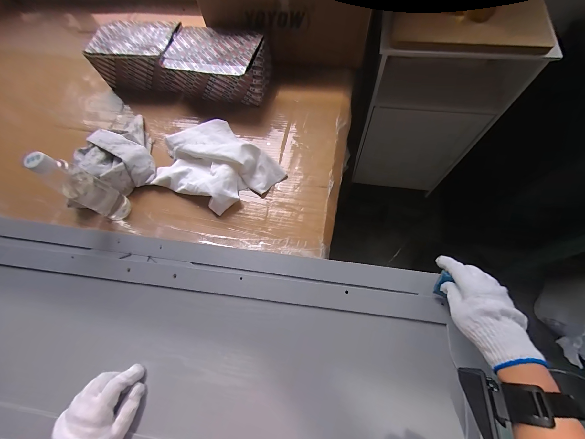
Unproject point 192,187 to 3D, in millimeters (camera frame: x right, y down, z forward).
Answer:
(-219, -71, 541)

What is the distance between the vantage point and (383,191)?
51.02 inches

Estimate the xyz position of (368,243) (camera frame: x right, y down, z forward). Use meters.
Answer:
(0.424, 0.132, 1.369)

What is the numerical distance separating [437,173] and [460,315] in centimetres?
95.5

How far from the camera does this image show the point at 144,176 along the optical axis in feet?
1.90

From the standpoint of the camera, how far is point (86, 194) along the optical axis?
495 mm

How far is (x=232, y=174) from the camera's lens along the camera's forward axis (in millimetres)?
552

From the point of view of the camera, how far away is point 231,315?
450 millimetres

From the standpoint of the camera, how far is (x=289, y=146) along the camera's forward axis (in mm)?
615

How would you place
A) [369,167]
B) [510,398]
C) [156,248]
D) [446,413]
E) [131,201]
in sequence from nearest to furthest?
[510,398]
[446,413]
[156,248]
[131,201]
[369,167]

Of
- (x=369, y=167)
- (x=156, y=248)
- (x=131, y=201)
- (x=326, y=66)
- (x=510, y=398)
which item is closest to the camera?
(x=510, y=398)

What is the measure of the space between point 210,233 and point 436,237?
1.15 m

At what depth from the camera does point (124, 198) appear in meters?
0.56

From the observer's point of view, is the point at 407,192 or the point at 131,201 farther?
the point at 407,192

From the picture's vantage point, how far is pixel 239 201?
55.5cm

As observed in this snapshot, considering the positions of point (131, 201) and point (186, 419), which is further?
point (131, 201)

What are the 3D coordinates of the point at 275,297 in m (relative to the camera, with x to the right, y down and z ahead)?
(-0.033, 0.148, 0.466)

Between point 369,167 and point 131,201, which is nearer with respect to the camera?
point 131,201

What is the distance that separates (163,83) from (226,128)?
0.27 m

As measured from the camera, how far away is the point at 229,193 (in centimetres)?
52.9

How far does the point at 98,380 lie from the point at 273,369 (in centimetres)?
26.8

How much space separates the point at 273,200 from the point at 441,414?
1.521ft

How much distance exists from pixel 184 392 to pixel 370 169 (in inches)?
45.25
